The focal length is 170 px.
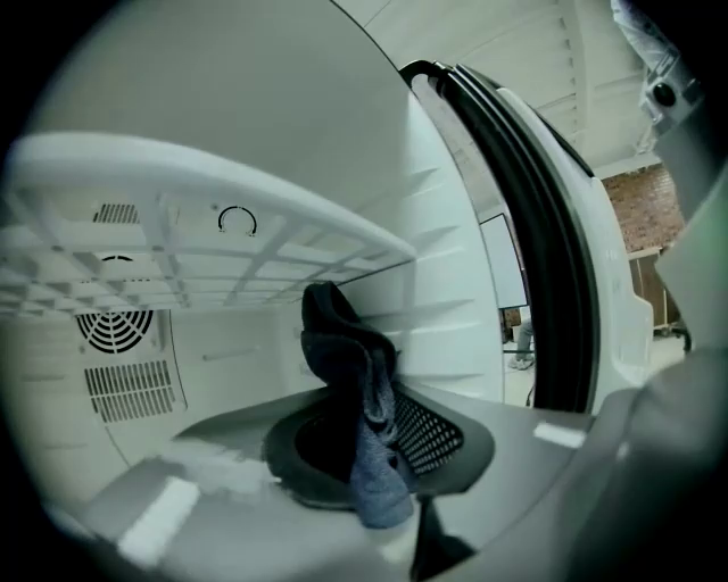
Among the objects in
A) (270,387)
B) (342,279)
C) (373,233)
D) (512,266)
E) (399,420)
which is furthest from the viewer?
(512,266)

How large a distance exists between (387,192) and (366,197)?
0.67 inches

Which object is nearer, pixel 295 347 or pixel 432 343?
pixel 432 343

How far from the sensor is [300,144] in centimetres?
13.8

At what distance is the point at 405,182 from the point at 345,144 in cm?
8.5

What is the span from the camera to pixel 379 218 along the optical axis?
0.108 meters

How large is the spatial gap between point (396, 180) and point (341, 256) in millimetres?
66

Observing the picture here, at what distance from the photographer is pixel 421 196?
91 mm

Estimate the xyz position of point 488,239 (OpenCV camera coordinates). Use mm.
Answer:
(1168, -566, 1472)

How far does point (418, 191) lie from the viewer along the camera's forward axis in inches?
3.62

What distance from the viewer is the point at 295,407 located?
0.068 meters

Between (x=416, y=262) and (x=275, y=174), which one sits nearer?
(x=416, y=262)

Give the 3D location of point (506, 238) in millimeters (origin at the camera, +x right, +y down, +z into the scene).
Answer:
(1269, -543, 1320)

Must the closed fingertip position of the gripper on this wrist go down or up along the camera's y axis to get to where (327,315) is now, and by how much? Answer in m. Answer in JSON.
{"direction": "up", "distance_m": 0.041}

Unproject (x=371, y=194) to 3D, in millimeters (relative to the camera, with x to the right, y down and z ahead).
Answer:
(0, -71, 111)

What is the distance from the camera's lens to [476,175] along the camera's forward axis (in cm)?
208.6

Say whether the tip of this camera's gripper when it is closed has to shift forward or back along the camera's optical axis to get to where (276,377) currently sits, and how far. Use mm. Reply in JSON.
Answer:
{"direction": "forward", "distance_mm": 61}

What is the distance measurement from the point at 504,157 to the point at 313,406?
0.171 m

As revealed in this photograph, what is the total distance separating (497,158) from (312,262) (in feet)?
0.427

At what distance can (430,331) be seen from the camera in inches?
3.58

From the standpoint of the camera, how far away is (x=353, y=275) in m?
0.117

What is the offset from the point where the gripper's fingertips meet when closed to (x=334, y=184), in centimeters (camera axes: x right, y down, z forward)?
(-4.0, -15.1, 2.3)

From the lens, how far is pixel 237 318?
15.4cm

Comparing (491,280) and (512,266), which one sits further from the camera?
(512,266)

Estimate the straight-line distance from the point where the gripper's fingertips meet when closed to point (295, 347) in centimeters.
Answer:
11.3

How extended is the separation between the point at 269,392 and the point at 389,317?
0.166 metres

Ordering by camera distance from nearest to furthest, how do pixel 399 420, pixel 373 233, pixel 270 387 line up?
1. pixel 373 233
2. pixel 399 420
3. pixel 270 387
